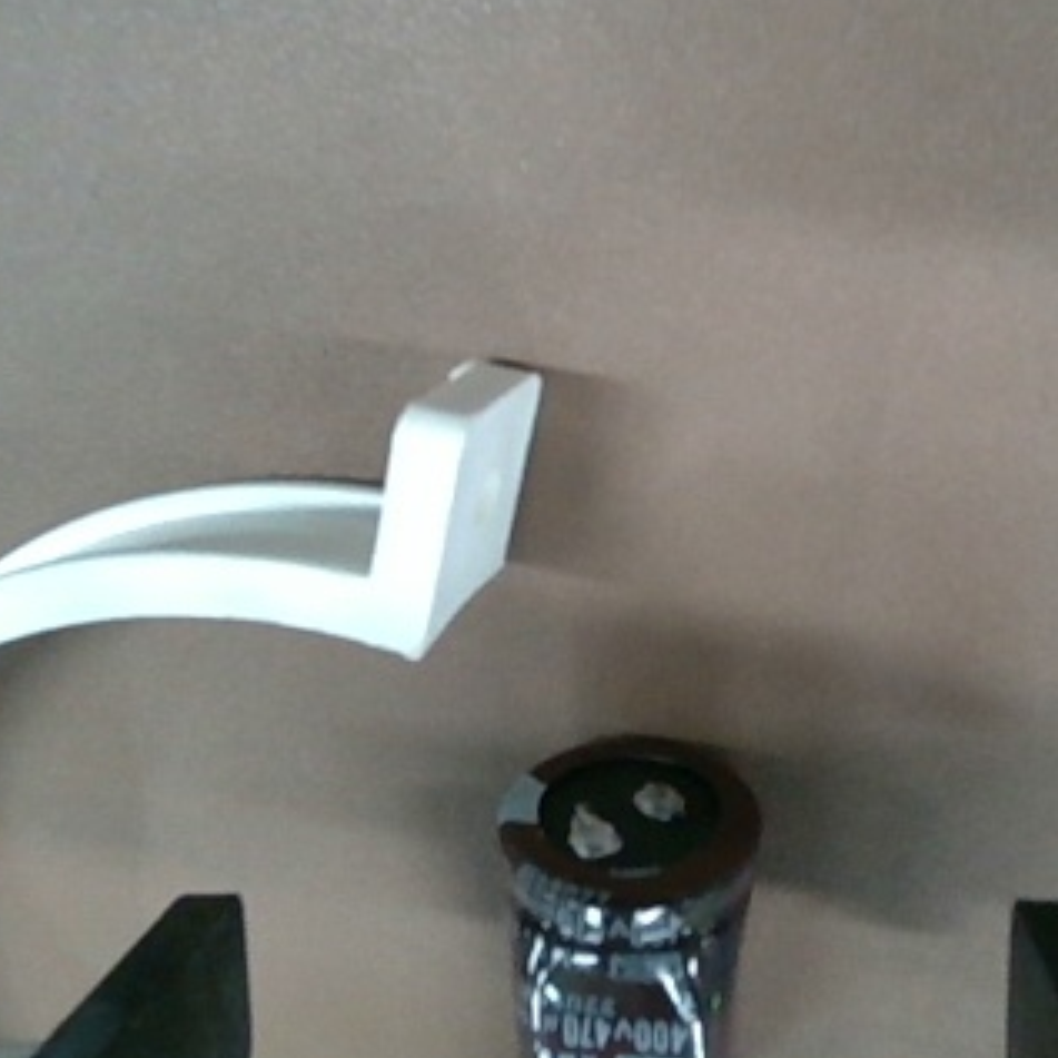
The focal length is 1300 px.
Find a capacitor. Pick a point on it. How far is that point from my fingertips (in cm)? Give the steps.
Where the fingertips would meet: at (627, 970), depth ≈ 16.4 cm
Capacitor: at (635, 1019), depth ≈ 14.2 cm
Forward = object depth − fingertip depth = 14.2 − 16.4 = -2.2 cm
Right of the fingertips ≈ 0.2 cm
Down from the fingertips ≈ -0.3 cm
Total distance = √(forward² + right² + down²) = √((-2.2)² + 0.2² + (-0.3)²) = 2.2 cm
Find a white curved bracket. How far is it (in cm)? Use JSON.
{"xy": [65, 599], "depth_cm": 13.5}
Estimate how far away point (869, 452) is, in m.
0.142
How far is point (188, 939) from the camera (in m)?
0.137
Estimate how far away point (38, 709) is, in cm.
17.5
